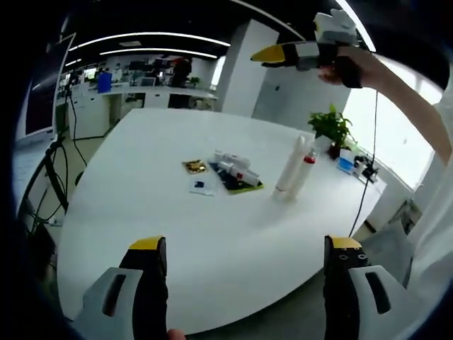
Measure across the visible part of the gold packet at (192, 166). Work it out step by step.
True size ≈ 5.9 cm
Opposite edges: (185, 168), (205, 165)
Apparent size = √((205 - 185)² + (168 - 165)²) = 20 px
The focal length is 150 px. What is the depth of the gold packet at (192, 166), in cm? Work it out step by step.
Distance = focal length × true size / apparent size = 150 × 5.9 / 20 = 44.2 cm
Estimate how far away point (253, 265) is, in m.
0.22
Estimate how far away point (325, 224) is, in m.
0.35
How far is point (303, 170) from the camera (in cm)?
36.8
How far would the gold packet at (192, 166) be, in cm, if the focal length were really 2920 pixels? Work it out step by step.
Distance = focal length × true size / apparent size = 2920 × 5.9 / 20 = 861.4 cm
